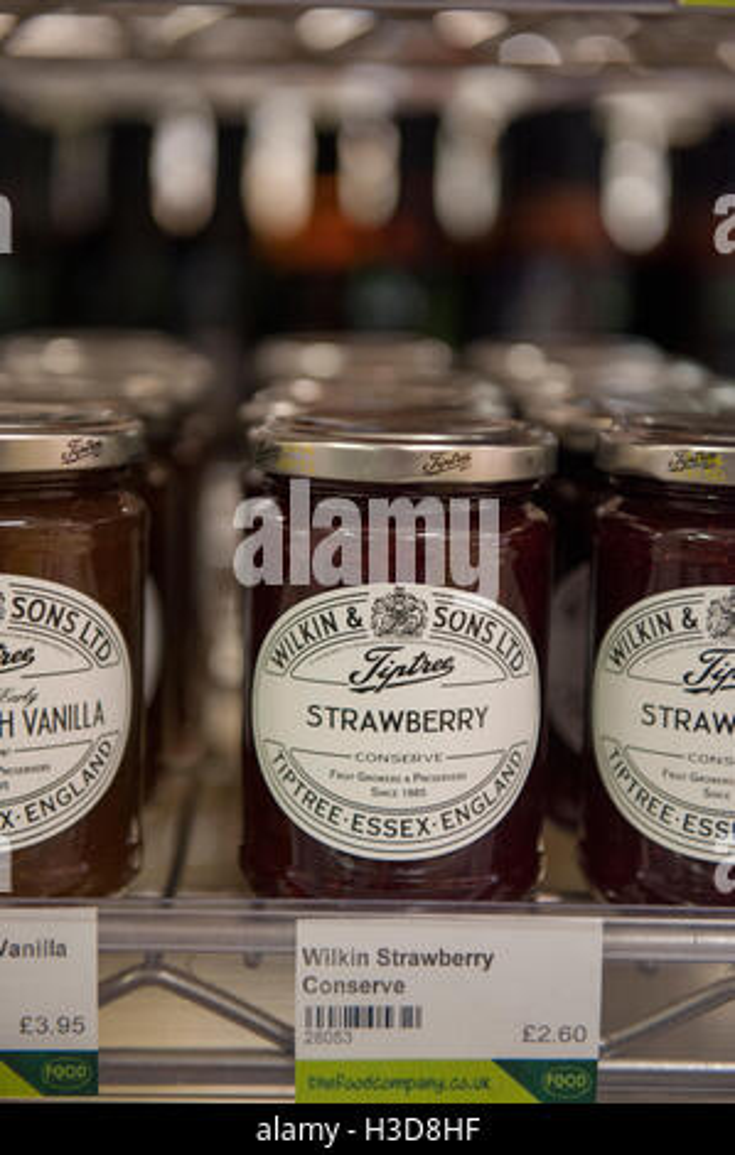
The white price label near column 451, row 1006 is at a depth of 18.7 inches.
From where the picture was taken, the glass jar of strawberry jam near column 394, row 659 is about 18.9 inches away.
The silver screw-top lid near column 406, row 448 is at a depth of 19.1 inches.
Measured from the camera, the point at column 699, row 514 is 19.5 inches away.
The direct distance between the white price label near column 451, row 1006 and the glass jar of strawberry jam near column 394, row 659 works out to 3.0 inches.
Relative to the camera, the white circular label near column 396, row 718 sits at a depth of 18.9 inches.
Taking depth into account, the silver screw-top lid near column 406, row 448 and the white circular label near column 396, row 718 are 2.3 inches apart.
